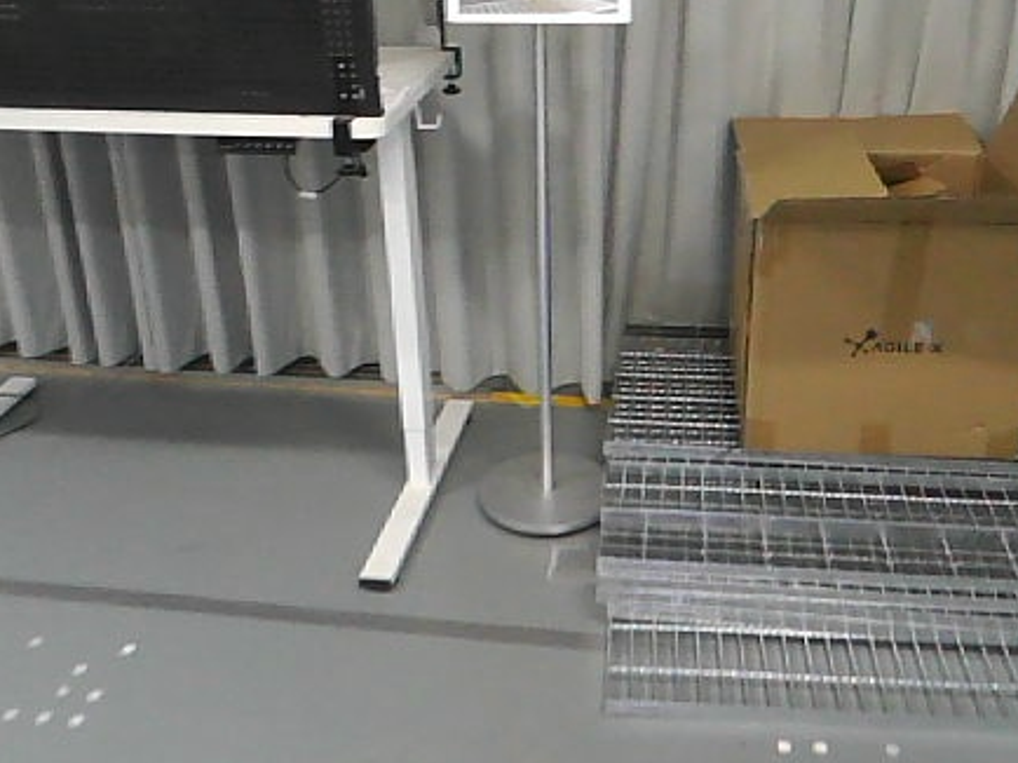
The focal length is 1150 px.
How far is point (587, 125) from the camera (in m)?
2.430
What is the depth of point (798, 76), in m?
2.462
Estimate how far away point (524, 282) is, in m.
2.640
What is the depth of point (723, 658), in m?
1.935
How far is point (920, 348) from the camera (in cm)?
199.2
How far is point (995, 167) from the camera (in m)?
2.212
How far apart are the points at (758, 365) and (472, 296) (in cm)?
85.7
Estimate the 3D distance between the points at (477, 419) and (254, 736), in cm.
97.9
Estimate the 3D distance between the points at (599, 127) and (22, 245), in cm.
146.7
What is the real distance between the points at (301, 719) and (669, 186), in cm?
140.6
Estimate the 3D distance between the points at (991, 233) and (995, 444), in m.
0.409
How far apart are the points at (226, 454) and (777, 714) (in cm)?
132.5
